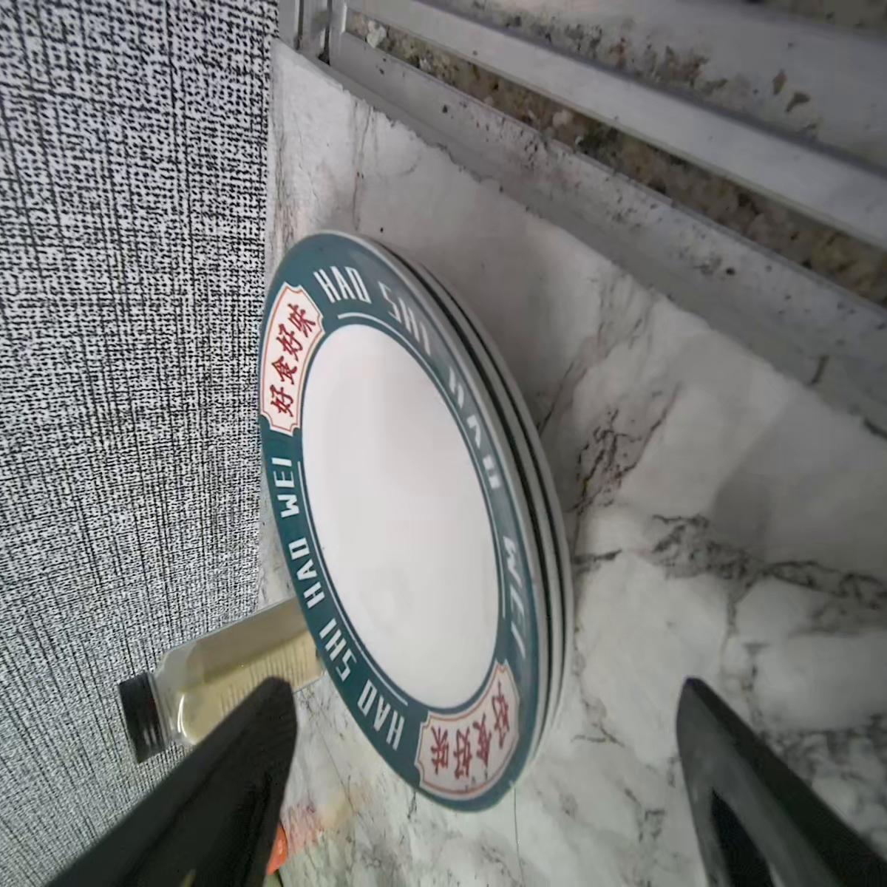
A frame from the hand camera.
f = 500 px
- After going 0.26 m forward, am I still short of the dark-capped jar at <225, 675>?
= No
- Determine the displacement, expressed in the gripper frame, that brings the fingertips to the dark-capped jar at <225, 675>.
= Left by 0.151 m, then down by 0.157 m, then forward by 0.132 m
